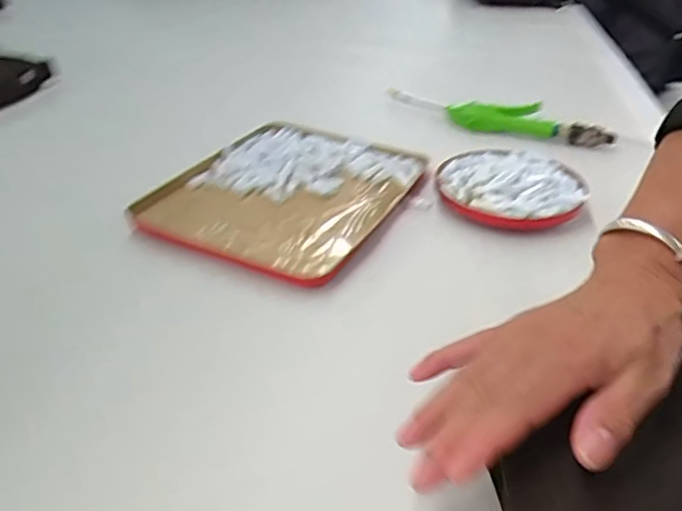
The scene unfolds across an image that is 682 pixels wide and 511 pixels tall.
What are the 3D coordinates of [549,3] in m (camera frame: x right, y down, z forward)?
(0.459, -0.555, 1.297)

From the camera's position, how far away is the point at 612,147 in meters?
0.652

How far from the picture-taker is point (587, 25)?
1292 millimetres

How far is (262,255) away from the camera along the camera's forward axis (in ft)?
1.594

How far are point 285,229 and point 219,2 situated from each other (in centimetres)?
110.5

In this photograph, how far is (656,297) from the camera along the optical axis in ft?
0.955

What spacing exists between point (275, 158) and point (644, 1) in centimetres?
116.3

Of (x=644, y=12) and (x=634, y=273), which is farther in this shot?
(x=644, y=12)

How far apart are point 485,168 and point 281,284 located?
249mm

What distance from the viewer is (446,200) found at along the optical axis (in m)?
0.527

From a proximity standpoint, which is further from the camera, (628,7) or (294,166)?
(628,7)

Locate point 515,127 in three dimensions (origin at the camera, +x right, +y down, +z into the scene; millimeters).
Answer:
(203, -149, 684)

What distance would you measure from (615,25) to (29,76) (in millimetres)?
1222

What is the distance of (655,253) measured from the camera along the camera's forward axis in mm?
301

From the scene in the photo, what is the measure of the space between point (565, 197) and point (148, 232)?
1.199 feet

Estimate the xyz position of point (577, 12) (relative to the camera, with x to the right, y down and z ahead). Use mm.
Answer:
(516, -531, 1286)

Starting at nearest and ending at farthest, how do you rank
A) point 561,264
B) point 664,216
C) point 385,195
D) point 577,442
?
point 577,442, point 664,216, point 561,264, point 385,195

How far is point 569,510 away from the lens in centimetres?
25.2

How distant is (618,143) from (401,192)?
0.269 metres

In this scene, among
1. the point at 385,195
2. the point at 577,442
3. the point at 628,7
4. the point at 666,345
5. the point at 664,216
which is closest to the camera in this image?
the point at 577,442

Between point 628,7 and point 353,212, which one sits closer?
point 353,212

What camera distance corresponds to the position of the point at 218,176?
0.584 meters

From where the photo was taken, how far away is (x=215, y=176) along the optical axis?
0.584 m
